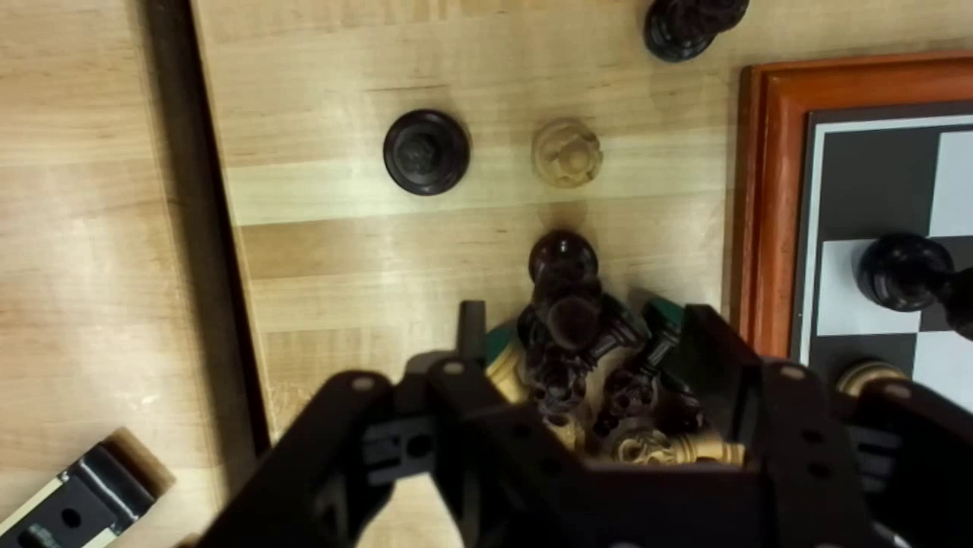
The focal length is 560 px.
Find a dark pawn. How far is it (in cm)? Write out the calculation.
Position in the image: (910, 278)
Endpoints: (912, 311), (937, 244)
Size in the image = √((937 − 912)² + (311 − 244)²) = 72 px
Actual size ≈ 2.7 cm
Distance = focal length × actual size / size in the image = 560 × 2.7 / 72 = 21.0 cm
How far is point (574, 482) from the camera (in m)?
0.081
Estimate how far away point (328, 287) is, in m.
0.260
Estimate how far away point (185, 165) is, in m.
0.259
